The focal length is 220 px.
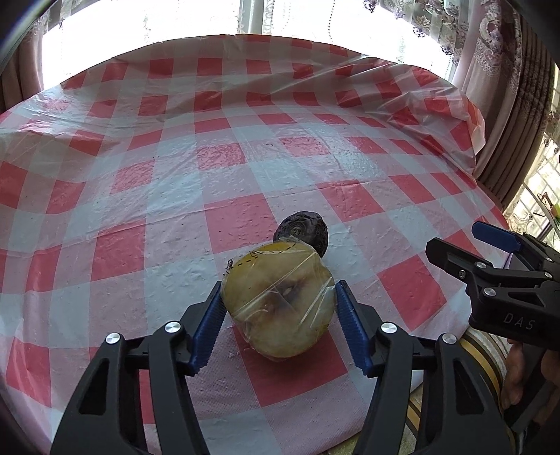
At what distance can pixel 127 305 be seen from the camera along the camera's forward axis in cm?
11.7

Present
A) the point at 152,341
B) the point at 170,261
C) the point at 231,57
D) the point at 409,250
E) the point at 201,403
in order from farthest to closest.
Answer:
the point at 231,57 → the point at 409,250 → the point at 170,261 → the point at 201,403 → the point at 152,341

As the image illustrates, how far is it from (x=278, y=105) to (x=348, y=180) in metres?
0.272

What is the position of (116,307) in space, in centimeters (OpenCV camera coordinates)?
(-11.8, 5.4, 11.4)

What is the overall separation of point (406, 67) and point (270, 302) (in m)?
0.579

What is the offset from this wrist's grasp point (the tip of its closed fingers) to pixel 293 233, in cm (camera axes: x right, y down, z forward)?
(0.8, -3.4, 1.3)

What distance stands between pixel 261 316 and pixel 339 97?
0.533 meters

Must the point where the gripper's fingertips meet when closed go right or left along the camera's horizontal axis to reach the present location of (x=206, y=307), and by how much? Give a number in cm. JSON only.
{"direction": "left", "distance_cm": 3.4}

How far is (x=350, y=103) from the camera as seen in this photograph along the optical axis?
44.1 centimetres

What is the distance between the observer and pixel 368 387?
10.0 centimetres

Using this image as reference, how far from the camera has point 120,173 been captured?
0.209 metres

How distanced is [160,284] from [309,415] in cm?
13.0

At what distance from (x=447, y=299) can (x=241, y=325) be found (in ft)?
0.563

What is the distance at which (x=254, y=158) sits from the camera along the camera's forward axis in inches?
9.48

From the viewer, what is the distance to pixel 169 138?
0.884 feet

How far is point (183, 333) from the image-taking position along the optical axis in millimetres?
70

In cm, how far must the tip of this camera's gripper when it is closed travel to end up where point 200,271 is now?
5.9

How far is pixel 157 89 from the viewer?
1.023 feet

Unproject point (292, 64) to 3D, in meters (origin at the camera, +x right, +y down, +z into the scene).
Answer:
(0.027, -0.409, 0.408)

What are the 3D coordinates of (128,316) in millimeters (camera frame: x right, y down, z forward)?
(-105, 57, 112)

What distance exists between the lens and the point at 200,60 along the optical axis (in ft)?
1.109

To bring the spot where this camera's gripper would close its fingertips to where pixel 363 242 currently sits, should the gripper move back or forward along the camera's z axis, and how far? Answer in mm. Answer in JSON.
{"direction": "forward", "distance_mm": 44}

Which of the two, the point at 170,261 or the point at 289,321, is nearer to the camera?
the point at 289,321

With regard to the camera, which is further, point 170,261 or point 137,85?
point 137,85

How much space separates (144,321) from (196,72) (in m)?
0.476

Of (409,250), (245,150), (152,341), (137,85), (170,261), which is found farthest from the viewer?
(137,85)

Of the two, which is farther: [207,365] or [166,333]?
[207,365]
